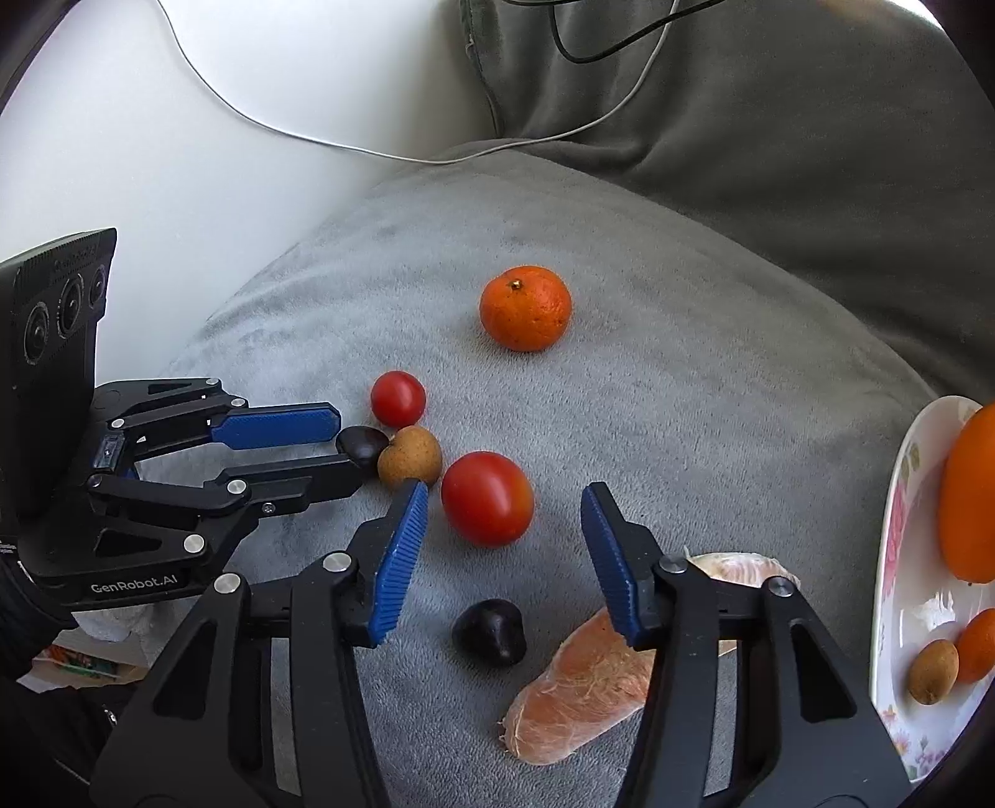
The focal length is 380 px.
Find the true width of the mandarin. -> roughly 41 millimetres
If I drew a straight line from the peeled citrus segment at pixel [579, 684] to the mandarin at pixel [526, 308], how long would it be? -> It's about 140 millimetres.
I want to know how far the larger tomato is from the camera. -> Roughly 117 millimetres.
